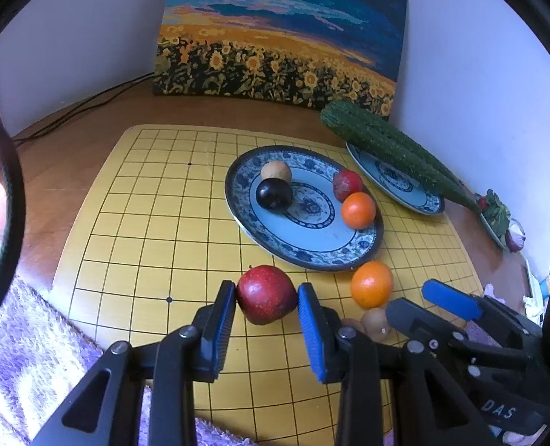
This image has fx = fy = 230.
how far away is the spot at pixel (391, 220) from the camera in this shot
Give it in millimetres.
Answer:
237
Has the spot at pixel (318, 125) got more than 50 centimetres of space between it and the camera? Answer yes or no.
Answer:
No.
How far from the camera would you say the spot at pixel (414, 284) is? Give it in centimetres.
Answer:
18.7
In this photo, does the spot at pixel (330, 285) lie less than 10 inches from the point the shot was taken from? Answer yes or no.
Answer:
Yes.
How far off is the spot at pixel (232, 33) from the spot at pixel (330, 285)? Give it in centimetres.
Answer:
39.3
